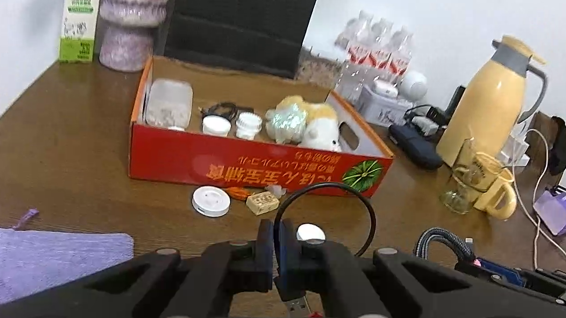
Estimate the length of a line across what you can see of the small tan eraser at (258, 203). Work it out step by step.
Physical size ~ 3.5 cm
Endpoints: (248, 207), (277, 198)
Size in pixels = sqrt((277 - 248)**2 + (207 - 198)**2) = 30 px
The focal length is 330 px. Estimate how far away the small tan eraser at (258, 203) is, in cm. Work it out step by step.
Depth = focal length * physical size / size in pixels = 330 * 3.5 / 30 = 38.5 cm
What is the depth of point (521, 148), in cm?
78.8
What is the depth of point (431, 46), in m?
0.81
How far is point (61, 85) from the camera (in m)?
0.47
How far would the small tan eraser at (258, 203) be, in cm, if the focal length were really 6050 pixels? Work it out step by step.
Depth = focal length * physical size / size in pixels = 6050 * 3.5 / 30 = 705.8 cm
